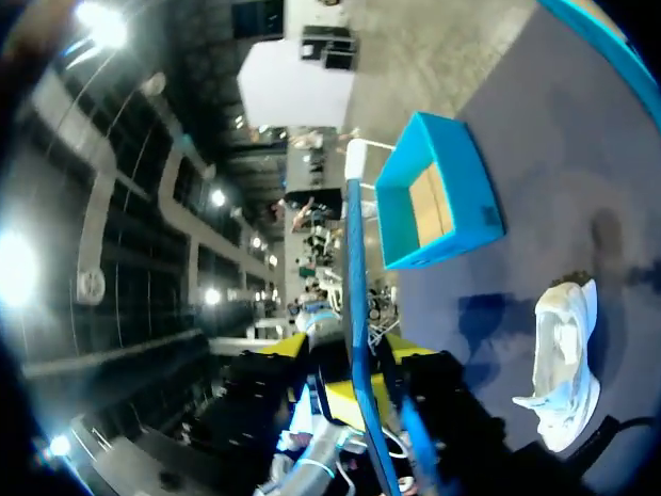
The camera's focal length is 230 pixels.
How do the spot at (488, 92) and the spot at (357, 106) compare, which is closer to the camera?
the spot at (488, 92)

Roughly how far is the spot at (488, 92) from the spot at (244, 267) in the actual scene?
8.00m

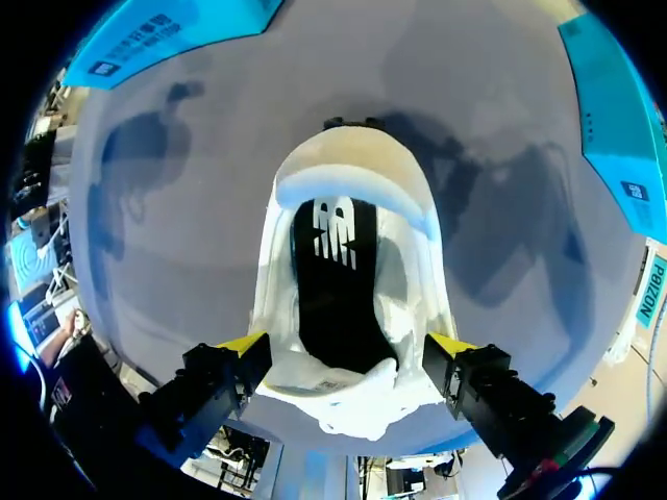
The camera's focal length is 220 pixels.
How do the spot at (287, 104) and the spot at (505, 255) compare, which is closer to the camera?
the spot at (287, 104)

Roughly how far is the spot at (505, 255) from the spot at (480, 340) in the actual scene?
0.11m

